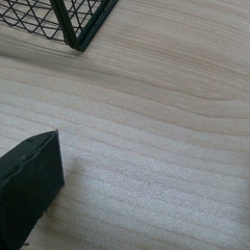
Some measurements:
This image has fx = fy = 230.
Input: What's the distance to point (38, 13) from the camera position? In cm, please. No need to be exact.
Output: approximately 15 cm
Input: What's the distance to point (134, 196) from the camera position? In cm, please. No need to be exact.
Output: approximately 9 cm
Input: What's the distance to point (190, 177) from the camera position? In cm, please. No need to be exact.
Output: approximately 9 cm
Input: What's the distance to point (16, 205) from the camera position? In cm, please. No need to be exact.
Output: approximately 6 cm
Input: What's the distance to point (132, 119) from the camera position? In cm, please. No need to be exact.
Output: approximately 11 cm
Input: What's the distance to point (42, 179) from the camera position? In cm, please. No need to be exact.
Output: approximately 7 cm
